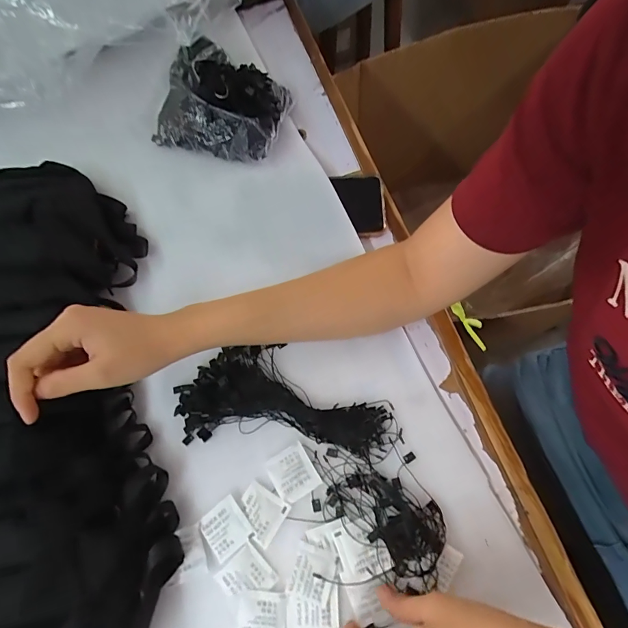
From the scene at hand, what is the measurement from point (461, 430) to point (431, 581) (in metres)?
0.125

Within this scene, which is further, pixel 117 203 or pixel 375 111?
pixel 375 111

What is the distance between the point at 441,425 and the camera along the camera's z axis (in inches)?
14.37

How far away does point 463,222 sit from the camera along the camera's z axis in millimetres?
285

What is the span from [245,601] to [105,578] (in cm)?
11.1

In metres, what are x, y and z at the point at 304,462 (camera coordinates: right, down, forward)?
(-0.008, 0.136, 0.359)

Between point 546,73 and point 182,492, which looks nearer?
point 546,73

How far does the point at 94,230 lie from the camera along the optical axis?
40.7 centimetres

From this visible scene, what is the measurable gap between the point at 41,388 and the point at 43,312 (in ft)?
0.304

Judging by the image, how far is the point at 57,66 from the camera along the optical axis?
443 millimetres

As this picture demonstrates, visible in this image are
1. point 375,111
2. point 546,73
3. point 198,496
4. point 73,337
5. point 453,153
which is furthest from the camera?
point 453,153

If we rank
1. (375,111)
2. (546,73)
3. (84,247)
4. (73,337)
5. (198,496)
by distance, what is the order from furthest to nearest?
(375,111), (84,247), (198,496), (73,337), (546,73)

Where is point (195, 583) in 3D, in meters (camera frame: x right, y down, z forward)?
(-0.099, 0.227, 0.332)

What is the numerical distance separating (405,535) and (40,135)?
592 mm

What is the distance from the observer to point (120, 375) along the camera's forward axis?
29.8 cm

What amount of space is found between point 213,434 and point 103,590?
136 mm

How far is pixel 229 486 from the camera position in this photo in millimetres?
359

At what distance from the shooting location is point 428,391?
0.375 meters

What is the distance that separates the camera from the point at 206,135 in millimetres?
453

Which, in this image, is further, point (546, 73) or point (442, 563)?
point (442, 563)

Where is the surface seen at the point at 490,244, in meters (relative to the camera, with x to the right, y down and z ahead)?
(0.125, -0.049, 0.279)

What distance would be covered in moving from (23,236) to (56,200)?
5.1 cm

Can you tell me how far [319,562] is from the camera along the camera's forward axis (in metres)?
0.327
